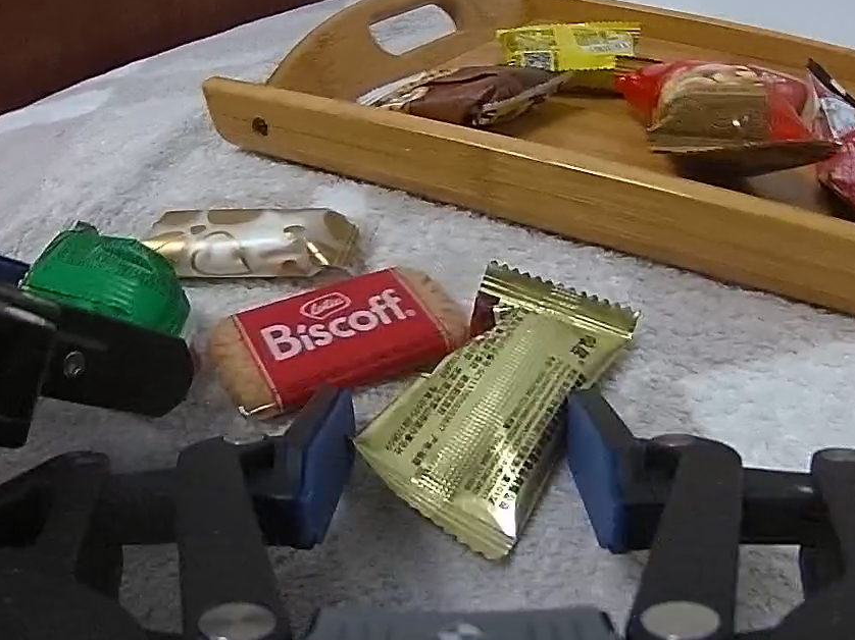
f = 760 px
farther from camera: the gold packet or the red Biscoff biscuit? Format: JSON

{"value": "red Biscoff biscuit"}

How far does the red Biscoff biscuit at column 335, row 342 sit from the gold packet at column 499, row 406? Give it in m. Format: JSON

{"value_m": 0.053}

